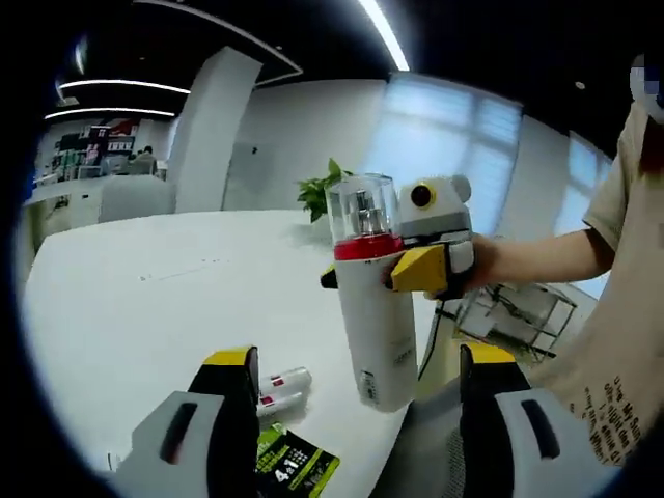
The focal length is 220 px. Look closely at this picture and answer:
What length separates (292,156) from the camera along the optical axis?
2585 mm

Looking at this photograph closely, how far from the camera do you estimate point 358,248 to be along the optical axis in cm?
12.0

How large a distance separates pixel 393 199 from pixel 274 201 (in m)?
2.97

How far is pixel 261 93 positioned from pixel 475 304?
13.841 feet

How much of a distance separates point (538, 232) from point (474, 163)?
1001mm

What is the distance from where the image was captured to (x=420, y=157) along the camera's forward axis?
80.78 inches

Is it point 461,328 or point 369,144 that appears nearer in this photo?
point 461,328

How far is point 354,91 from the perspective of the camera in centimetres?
215.6

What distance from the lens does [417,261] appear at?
0.11m

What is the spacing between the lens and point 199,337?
0.933 feet

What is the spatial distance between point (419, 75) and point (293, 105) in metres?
1.75

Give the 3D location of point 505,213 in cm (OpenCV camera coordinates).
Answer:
(152.4, -41.4, 177.7)

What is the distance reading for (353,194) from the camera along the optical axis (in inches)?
4.82

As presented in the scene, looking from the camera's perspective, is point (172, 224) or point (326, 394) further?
point (172, 224)

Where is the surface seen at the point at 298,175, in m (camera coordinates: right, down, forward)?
(-0.694, -1.000, 2.597)

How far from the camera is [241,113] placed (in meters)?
2.11

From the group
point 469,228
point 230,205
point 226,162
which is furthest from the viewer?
point 230,205

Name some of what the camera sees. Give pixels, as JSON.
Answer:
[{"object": "white desk", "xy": [156, 291]}]
